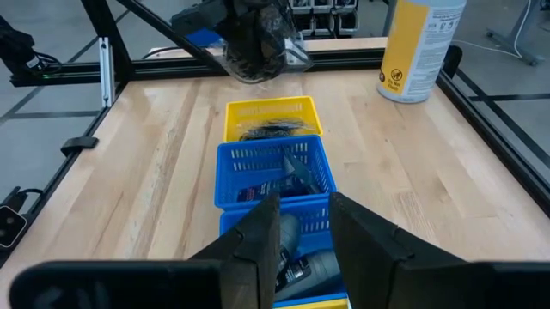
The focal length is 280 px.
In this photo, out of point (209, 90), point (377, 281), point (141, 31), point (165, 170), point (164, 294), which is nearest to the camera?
point (164, 294)

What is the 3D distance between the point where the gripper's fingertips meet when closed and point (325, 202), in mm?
234

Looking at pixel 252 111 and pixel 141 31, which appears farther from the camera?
pixel 141 31

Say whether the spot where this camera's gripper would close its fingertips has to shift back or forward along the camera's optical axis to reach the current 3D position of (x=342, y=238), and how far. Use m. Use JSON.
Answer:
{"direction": "back", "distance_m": 0.021}

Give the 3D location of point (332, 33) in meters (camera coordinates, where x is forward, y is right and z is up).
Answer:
(2.129, 0.430, 0.948)

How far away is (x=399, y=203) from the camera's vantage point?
39.4 centimetres

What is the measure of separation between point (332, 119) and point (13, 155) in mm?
2126

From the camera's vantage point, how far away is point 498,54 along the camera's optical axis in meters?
2.46

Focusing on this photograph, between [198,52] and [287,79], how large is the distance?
0.21m

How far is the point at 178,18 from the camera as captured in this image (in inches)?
10.94

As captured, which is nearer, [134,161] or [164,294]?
[164,294]

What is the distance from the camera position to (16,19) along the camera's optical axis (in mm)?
3250

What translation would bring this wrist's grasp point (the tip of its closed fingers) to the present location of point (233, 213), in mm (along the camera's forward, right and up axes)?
(217, -61, -49)

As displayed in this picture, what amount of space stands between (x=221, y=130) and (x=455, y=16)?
0.45 metres

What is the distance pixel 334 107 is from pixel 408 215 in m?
0.27

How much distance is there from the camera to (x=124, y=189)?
434mm

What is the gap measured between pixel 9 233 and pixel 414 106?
0.69 metres

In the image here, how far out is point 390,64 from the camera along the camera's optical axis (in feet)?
1.77

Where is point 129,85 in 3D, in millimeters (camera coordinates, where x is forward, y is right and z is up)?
(665, -354, 170)

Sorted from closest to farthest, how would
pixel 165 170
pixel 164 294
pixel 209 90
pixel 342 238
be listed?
pixel 164 294 → pixel 342 238 → pixel 165 170 → pixel 209 90

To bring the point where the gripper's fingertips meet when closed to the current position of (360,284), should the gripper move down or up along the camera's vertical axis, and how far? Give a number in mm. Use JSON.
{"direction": "down", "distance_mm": 17}

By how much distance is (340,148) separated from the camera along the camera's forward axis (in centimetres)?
48.2

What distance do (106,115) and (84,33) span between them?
3197 millimetres

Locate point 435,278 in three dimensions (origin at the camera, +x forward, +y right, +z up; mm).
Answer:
(45, 26, -20)

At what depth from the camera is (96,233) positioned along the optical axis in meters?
0.38

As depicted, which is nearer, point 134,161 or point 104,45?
point 134,161

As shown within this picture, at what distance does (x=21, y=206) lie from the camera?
1.288 feet
